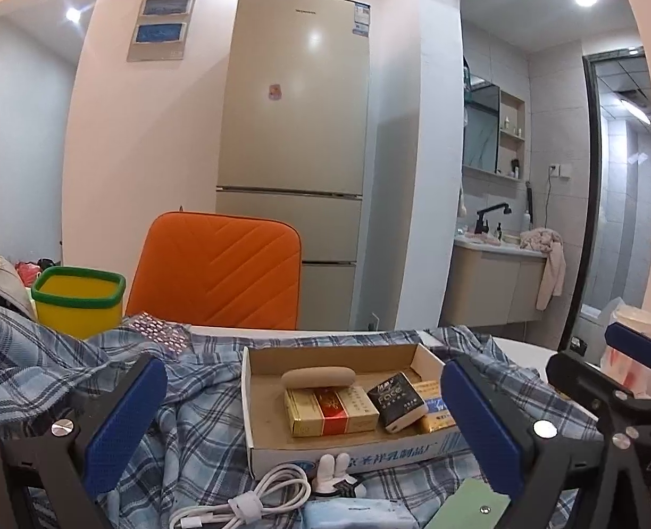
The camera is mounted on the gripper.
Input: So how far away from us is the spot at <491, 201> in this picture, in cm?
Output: 192.7 centimeters from the camera.
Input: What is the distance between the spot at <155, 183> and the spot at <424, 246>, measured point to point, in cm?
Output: My estimate is 132.0 centimeters.
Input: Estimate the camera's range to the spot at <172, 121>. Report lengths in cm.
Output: Looks like 139.3 centimeters.
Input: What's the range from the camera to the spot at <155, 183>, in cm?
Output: About 144.1 centimeters.
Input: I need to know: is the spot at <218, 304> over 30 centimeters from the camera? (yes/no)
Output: Yes.
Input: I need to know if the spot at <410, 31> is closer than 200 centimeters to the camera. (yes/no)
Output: Yes.
